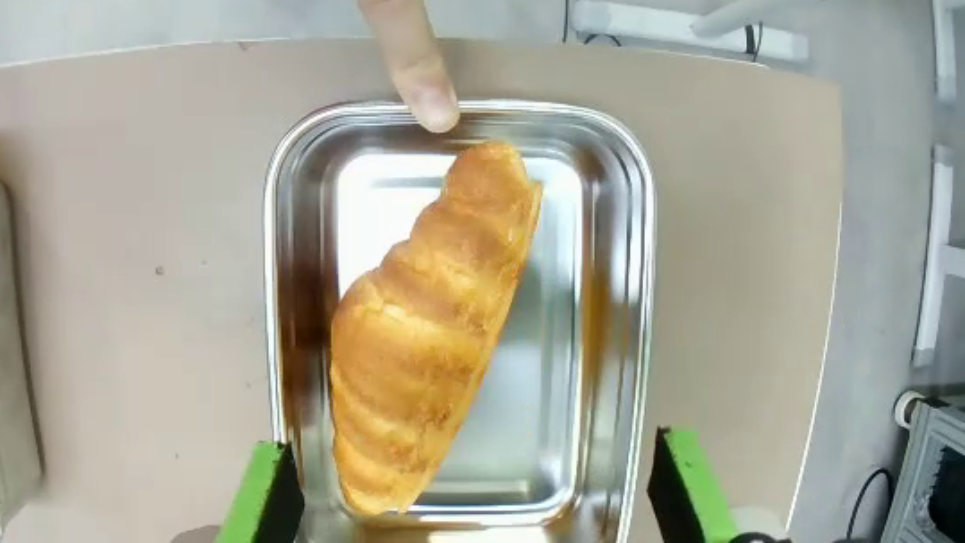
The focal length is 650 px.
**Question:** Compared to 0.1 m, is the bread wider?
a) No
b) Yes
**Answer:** a)

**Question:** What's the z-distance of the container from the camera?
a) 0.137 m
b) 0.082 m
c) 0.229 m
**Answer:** c)

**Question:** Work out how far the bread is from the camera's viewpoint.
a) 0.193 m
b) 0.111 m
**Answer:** a)

